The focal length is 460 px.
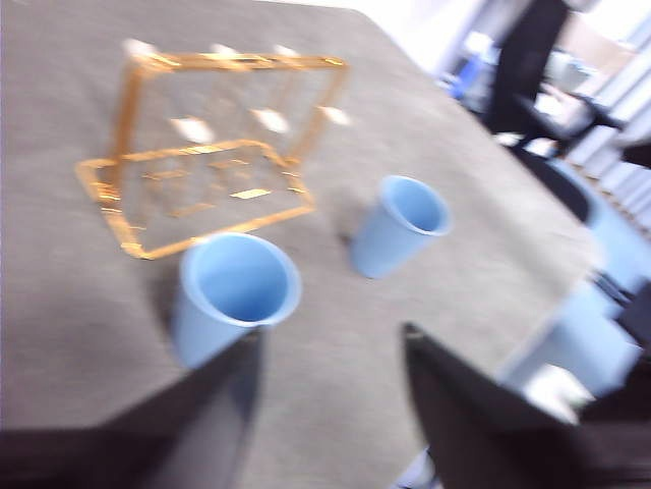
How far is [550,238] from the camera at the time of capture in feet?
2.647

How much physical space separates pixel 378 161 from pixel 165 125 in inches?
12.34

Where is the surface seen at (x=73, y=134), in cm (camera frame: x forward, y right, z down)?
(48.3, -27.0, -11.4)

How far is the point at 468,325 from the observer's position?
579mm

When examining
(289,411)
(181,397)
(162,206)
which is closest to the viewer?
(181,397)

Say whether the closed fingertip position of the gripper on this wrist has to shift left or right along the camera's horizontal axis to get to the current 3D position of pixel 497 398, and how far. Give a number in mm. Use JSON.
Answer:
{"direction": "right", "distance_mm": 31}

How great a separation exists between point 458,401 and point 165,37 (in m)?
0.702

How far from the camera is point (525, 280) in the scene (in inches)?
27.34

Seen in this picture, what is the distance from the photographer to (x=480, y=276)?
65.0 centimetres

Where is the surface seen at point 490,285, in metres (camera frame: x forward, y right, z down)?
(0.647, 0.220, 0.057)

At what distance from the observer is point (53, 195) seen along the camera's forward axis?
43.0 cm

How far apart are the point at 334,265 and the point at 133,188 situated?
0.753 feet

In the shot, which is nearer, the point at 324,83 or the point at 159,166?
the point at 159,166

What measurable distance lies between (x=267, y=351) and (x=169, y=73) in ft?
1.316

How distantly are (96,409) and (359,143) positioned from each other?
20.32 inches

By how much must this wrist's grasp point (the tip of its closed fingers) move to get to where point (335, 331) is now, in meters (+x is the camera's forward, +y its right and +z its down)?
(0.348, 0.002, 0.063)

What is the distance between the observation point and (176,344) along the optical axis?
0.384 metres

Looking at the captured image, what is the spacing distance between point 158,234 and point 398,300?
278 millimetres

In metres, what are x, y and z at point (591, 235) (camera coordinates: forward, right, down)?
(0.882, 0.491, -0.017)

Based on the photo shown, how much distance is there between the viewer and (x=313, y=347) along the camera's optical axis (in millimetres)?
457

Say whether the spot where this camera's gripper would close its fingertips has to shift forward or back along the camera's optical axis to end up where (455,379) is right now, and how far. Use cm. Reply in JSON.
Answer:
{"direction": "back", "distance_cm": 3.7}

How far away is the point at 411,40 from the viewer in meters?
1.306

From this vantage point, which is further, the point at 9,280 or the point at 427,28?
the point at 427,28

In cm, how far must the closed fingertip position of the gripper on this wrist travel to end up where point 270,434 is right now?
29.1

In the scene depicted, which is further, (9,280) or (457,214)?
(457,214)

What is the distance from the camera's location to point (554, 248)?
31.28 inches

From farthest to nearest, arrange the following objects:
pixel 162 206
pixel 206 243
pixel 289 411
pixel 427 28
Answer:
pixel 427 28 > pixel 162 206 > pixel 289 411 > pixel 206 243
